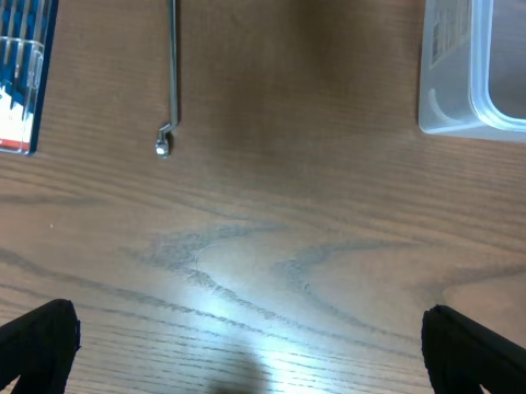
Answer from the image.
Question: Teleop check: in the wrist view, should I jog up or down to line up with the container located at (510, 78), and how far?
Answer: 0.036 m up.

Question: you're the gripper. is the thin metal key located at (167, 130) less than 0.4 m from your fingertips?
Answer: Yep.

Question: Where does the container located at (510, 78) sit, left or right, with respect to the gripper?
Answer: Right.

